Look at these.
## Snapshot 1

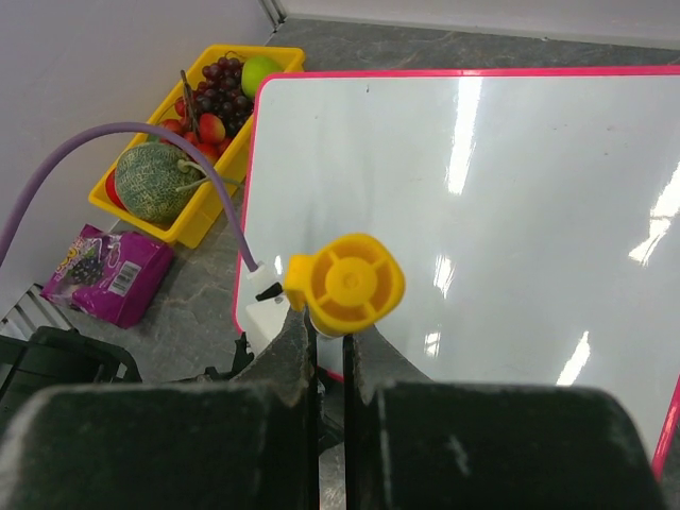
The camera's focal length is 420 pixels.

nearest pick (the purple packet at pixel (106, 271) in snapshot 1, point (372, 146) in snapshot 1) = point (372, 146) in snapshot 1
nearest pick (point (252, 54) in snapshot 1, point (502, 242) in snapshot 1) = point (502, 242) in snapshot 1
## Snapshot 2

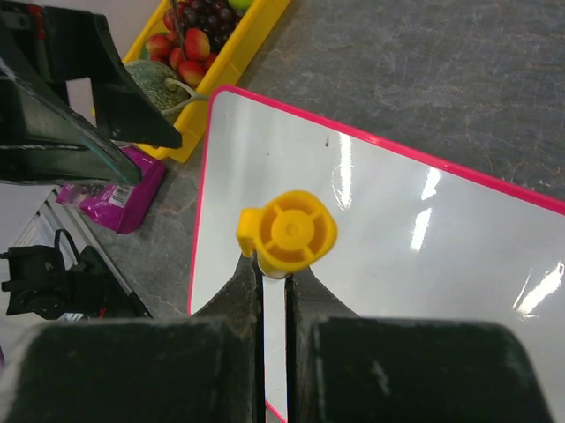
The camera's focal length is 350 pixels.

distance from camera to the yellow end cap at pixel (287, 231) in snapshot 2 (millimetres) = 67
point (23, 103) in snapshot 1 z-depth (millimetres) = 639
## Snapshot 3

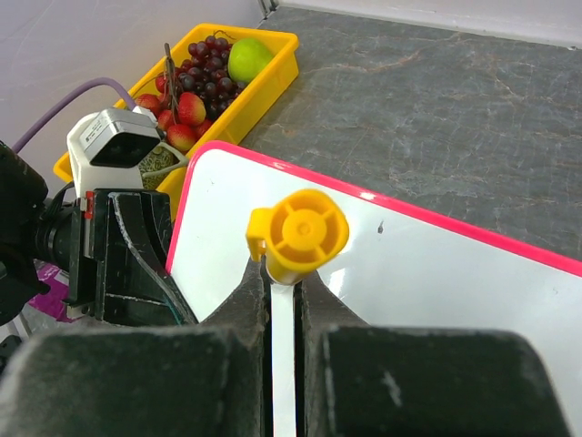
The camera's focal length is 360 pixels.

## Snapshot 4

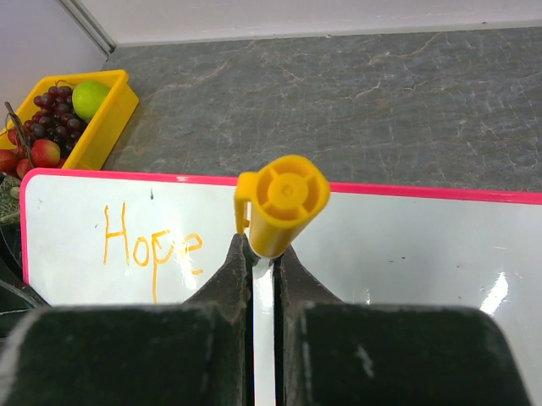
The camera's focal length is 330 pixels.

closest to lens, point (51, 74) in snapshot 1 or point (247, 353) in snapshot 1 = point (247, 353) in snapshot 1
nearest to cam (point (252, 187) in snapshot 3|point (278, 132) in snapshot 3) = point (252, 187) in snapshot 3
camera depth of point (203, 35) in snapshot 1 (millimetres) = 805
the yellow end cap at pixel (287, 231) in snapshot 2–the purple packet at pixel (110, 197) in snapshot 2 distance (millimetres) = 528
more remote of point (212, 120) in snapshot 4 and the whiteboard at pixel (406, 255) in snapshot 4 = point (212, 120) in snapshot 4
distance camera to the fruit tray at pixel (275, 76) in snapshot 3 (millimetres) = 526
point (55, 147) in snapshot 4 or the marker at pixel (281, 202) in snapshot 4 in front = marker at pixel (281, 202) in snapshot 4
